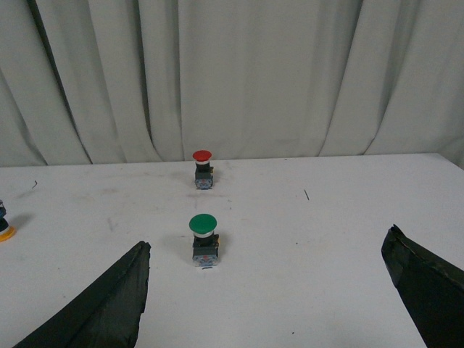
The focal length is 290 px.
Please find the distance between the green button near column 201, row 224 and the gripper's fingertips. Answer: roughly 307 millimeters
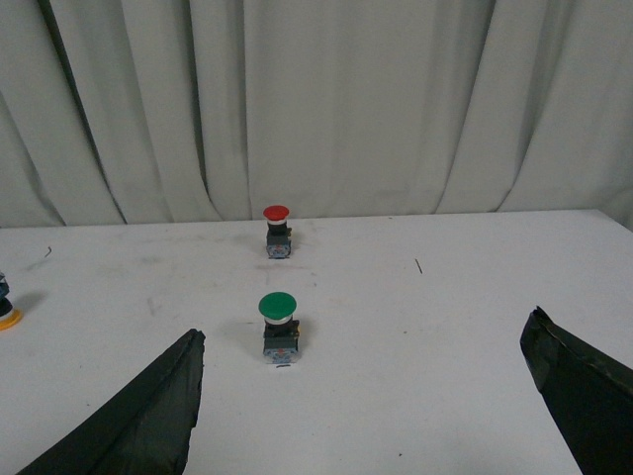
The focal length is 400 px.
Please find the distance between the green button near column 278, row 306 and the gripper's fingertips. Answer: roughly 307 millimeters
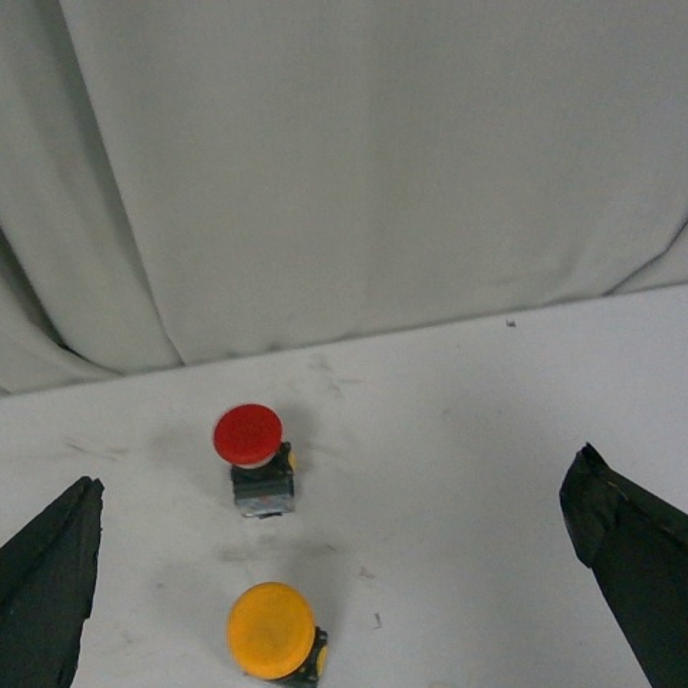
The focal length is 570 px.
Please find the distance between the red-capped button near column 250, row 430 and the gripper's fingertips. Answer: roughly 217 millimeters
